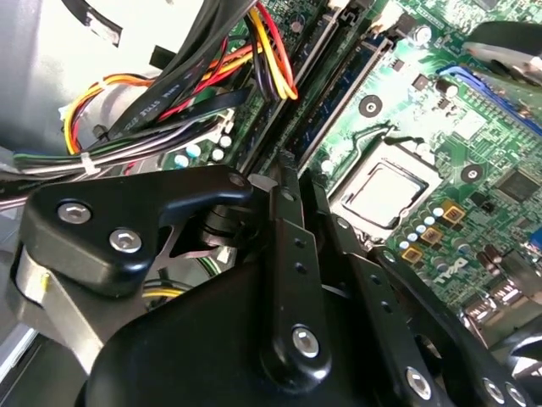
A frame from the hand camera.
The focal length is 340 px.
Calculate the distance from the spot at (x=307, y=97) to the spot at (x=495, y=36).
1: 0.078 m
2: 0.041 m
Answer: 1
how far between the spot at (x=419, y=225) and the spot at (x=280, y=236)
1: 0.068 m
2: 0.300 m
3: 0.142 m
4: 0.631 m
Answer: 3
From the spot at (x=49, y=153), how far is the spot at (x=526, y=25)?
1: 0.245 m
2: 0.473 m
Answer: 1
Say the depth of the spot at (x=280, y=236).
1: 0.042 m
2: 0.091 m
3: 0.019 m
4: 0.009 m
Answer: 2
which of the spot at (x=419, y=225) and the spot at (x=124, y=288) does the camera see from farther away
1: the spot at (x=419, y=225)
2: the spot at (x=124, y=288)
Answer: 1
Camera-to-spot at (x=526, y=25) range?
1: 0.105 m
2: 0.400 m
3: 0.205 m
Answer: 1
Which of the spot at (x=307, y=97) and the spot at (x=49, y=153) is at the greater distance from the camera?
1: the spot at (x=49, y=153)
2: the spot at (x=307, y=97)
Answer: 1
